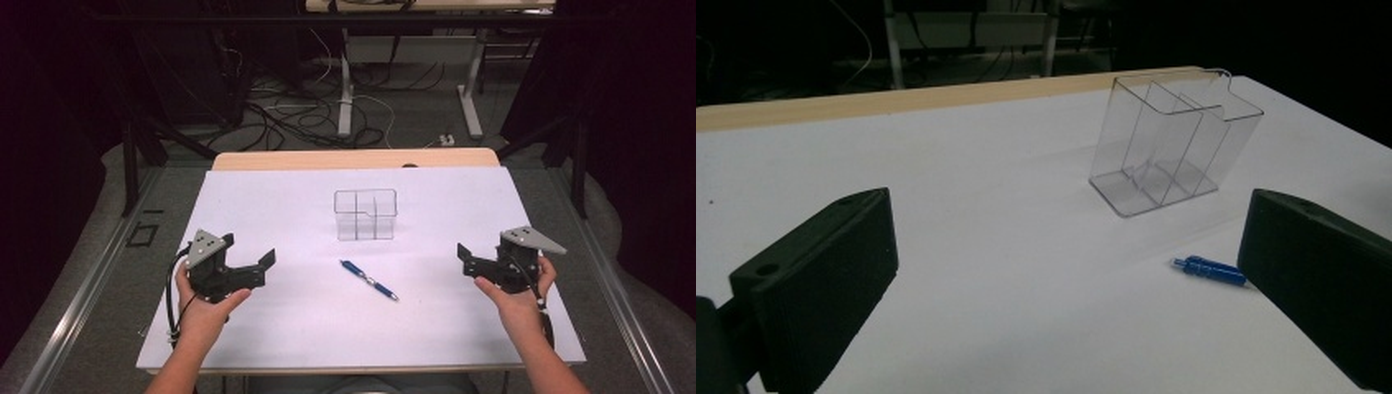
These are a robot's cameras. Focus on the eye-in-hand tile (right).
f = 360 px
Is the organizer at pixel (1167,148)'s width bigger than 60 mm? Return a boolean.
True
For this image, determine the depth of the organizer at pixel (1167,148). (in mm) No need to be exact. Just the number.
267
